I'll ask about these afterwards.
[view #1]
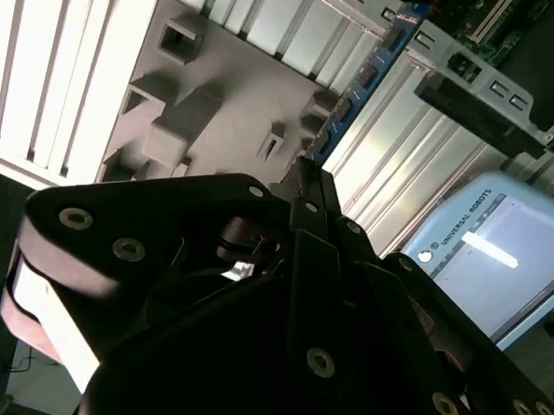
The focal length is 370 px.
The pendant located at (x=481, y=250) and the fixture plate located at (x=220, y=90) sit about 349 mm from each other.
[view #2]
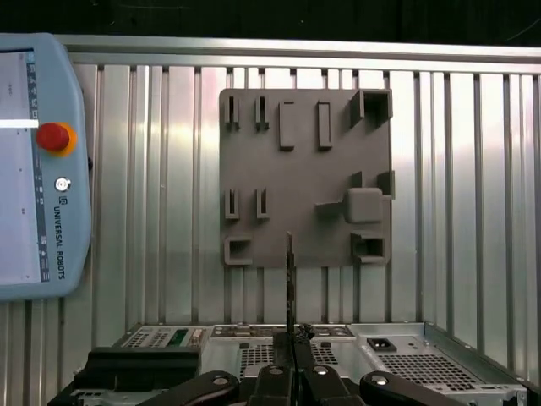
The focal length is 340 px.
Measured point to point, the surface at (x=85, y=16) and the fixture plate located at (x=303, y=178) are 1252 mm apart.
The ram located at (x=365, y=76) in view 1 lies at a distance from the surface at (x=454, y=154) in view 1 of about 286 mm.
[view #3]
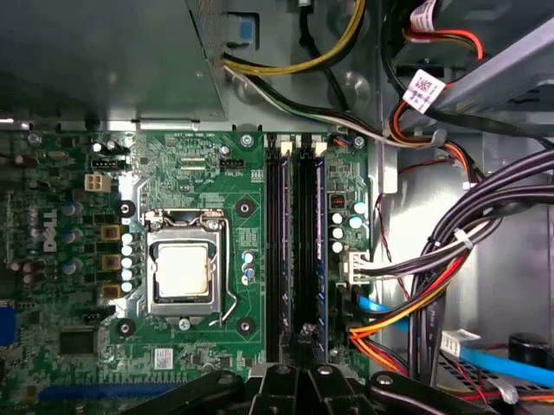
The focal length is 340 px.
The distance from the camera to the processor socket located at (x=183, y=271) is 211 mm.
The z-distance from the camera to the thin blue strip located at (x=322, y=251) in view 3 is 198 mm.
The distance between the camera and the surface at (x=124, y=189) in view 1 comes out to 90 mm.
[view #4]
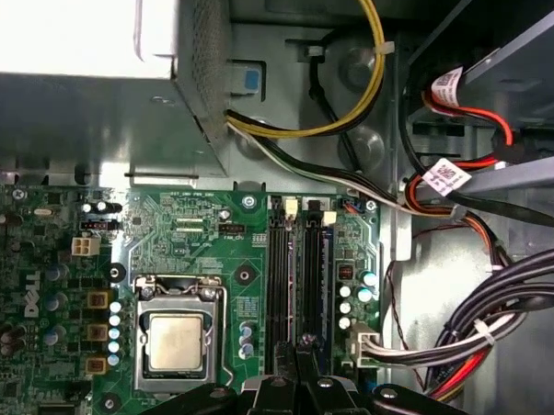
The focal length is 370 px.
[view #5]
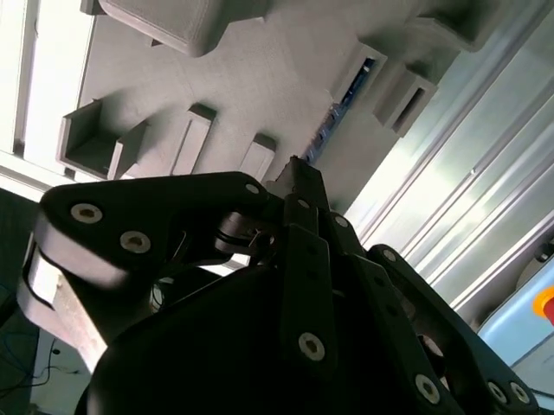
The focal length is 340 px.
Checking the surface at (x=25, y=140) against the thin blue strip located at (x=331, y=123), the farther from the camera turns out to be the surface at (x=25, y=140).
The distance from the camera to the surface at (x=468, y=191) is 260 mm.
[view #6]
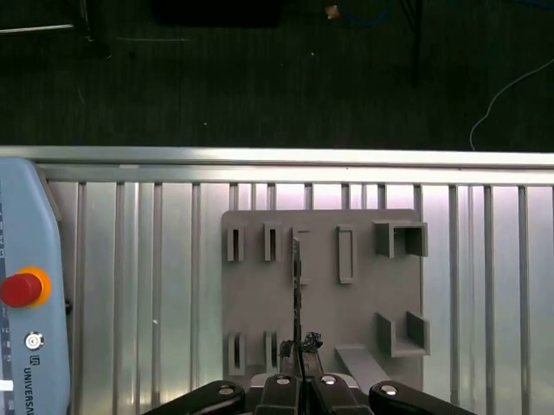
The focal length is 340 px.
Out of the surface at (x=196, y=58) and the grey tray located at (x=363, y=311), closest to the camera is the grey tray located at (x=363, y=311).
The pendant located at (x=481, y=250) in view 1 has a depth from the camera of 430 mm.
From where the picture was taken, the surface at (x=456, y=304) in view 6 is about 368 mm away.
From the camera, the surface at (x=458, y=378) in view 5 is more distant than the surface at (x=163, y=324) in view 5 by 24 mm.
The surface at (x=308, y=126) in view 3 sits 228 mm from the camera.
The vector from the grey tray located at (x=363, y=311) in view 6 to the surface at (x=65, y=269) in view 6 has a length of 312 mm.
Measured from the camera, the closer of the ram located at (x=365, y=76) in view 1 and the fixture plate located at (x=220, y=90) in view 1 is the ram.
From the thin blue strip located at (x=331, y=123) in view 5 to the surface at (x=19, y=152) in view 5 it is 242 mm.
